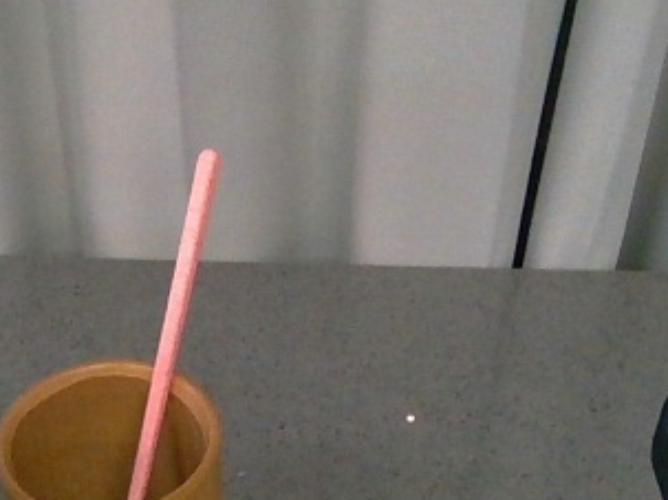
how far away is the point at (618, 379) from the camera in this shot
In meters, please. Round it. 0.57
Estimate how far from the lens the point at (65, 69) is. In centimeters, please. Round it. 58
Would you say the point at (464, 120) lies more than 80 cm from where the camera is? no
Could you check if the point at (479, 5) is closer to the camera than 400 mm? no
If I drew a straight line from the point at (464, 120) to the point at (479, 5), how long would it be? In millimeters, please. 79
